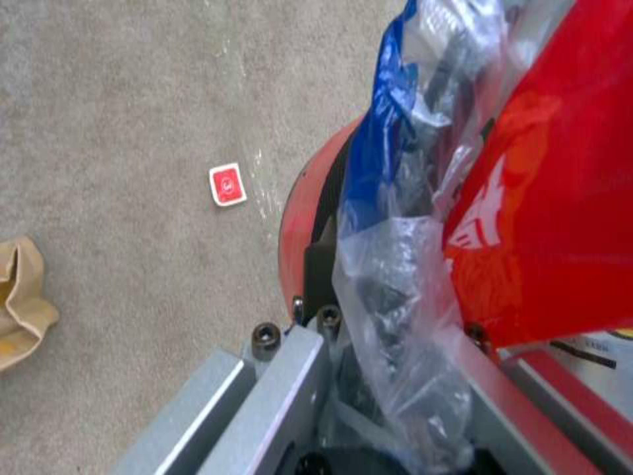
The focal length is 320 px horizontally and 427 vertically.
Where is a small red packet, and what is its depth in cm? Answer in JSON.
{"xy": [228, 186], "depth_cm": 50.2}
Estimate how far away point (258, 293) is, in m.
0.505
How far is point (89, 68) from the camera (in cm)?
44.9
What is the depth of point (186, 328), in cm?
44.9
